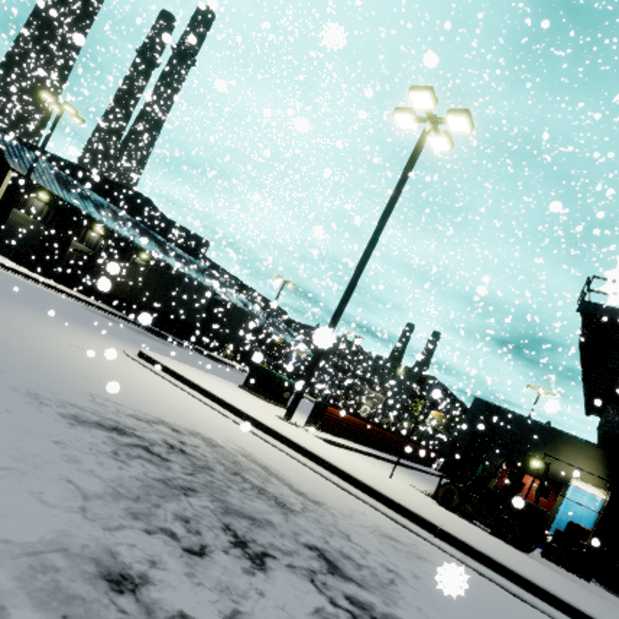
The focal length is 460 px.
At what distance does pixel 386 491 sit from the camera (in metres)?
8.42

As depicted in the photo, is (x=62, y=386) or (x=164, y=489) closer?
(x=164, y=489)

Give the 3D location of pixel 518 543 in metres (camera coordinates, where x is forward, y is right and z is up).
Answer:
(10.36, 5.02, -5.63)

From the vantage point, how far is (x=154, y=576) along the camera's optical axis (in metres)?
2.63

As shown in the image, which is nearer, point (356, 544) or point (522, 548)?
point (356, 544)

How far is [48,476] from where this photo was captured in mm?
3364

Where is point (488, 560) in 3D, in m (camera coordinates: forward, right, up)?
(6.91, 2.87, -4.05)

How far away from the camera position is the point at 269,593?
3.08 meters

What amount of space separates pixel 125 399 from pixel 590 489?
2202 cm

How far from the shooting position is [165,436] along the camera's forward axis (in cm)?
617

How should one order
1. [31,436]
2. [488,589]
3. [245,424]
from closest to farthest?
[31,436] → [245,424] → [488,589]

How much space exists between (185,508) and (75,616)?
6.42ft

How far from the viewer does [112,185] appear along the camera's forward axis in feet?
139

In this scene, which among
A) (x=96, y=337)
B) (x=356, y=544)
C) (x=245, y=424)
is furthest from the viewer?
(x=96, y=337)

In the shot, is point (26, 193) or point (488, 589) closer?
point (488, 589)

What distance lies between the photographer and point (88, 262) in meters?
38.4

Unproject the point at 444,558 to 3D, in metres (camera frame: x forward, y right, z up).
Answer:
(6.53, 2.05, -3.80)

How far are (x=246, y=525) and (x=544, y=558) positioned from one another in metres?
10.4

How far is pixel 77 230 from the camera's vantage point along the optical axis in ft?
134

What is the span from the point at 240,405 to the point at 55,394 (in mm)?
6133

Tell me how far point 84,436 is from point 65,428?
188 mm

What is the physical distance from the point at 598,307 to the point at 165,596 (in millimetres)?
16440

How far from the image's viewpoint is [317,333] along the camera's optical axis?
8.82 ft
